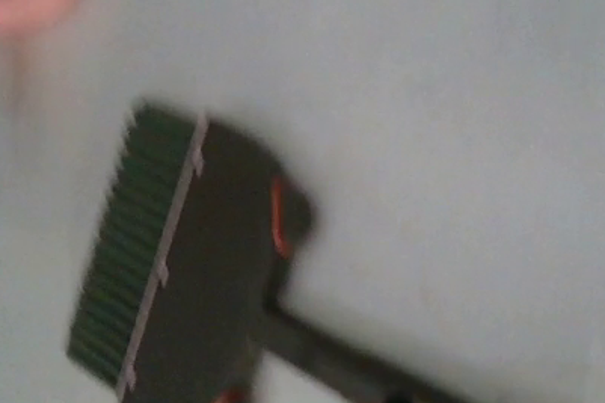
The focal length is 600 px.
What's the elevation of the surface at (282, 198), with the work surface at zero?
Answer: 16 millimetres
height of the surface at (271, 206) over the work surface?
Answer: 18 millimetres
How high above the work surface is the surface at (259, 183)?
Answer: 18 millimetres
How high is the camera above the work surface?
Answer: 224 millimetres
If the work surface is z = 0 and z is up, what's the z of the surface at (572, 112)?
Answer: 0 millimetres
